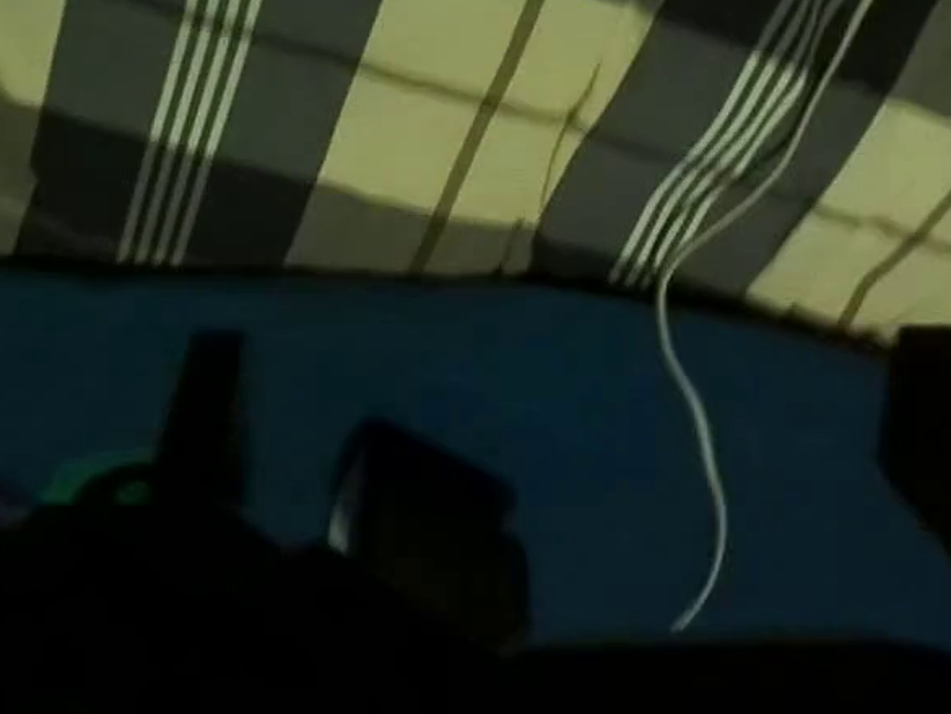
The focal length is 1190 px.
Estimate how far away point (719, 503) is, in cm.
81.1
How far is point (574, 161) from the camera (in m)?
0.685
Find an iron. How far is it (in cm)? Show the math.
Position in the image: (441, 539)
Edge pixels: (343, 463), (528, 590)
Span in the image = √((528 - 343)² + (590 - 463)²) = 224 px
Actual span ≈ 13.5 cm
Distance = focal length × actual span / span in the image = 1190 × 13.5 / 224 = 71.7 cm
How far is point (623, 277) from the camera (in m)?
0.726
